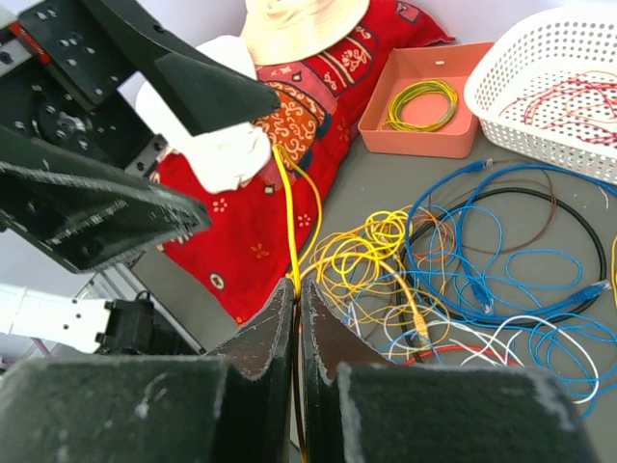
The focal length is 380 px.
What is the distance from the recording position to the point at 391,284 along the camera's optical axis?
54.8cm

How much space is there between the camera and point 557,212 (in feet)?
1.670

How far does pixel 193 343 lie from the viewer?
634 mm

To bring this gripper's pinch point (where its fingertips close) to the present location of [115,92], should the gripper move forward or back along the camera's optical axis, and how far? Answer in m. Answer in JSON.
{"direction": "forward", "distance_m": 0.073}

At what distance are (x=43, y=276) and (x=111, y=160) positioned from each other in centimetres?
68.8

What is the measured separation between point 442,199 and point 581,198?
0.592 ft

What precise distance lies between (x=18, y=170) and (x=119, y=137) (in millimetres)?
84

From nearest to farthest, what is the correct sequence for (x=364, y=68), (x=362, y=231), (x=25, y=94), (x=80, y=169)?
(x=80, y=169), (x=25, y=94), (x=362, y=231), (x=364, y=68)

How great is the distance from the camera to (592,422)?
0.389 meters

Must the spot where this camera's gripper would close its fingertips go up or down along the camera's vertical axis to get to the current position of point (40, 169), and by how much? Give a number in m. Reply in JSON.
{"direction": "up", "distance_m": 0.046}

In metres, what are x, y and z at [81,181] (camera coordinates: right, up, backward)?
(-0.092, 0.021, -0.152)

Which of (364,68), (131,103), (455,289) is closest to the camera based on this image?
(455,289)

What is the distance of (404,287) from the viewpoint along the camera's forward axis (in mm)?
521

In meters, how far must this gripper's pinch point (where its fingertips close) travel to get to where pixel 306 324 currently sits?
0.052

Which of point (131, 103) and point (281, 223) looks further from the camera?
point (131, 103)

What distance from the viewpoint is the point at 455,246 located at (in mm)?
540

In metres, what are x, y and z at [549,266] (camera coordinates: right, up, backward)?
(0.310, -0.041, -0.480)

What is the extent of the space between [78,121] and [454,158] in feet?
1.810

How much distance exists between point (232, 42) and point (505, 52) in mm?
453

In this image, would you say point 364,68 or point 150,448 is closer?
point 150,448

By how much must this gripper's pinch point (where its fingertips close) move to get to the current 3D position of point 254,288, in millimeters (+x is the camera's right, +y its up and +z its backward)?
(-83, -68, -466)

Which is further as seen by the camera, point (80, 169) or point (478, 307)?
point (478, 307)

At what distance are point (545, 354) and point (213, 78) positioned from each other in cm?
45.7

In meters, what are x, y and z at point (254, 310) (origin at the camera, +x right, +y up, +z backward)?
(-0.086, -0.121, -0.607)

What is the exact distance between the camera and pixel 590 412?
15.48 inches

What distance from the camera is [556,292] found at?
462 millimetres

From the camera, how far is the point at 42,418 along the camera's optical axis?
3.0 cm
